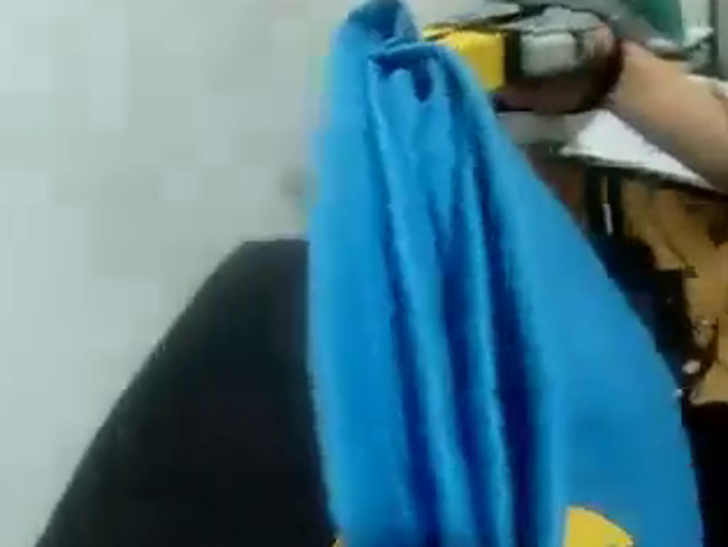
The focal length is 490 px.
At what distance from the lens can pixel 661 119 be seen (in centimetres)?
28.6

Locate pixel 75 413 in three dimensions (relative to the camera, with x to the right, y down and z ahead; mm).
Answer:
(-426, 192, 597)

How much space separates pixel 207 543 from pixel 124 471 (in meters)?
0.185

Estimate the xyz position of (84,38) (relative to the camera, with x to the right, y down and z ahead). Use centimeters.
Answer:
(-42.4, -32.9, 56.8)

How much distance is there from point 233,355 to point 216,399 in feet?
0.232

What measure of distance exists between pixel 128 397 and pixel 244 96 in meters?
0.570

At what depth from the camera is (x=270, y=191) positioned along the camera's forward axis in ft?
3.192

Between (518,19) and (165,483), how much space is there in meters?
0.556

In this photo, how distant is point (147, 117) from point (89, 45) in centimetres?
15.7

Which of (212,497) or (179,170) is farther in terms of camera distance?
(179,170)

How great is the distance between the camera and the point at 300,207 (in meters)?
1.060

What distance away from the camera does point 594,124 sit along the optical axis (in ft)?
1.810

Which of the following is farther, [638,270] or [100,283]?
[100,283]

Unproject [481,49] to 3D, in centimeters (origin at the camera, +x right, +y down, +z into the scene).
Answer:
(4.6, -9.6, 19.0)

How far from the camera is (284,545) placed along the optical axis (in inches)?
15.56

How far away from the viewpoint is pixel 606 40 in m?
0.240

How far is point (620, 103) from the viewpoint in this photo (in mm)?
288

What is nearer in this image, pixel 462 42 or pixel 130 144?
pixel 462 42

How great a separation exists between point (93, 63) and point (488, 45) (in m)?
0.642

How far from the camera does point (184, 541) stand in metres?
0.431

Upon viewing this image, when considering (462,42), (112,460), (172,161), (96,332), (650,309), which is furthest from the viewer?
(172,161)

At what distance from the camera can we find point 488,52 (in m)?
0.192

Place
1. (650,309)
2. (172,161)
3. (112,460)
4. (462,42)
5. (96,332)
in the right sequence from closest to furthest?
(462,42) < (650,309) < (112,460) < (96,332) < (172,161)
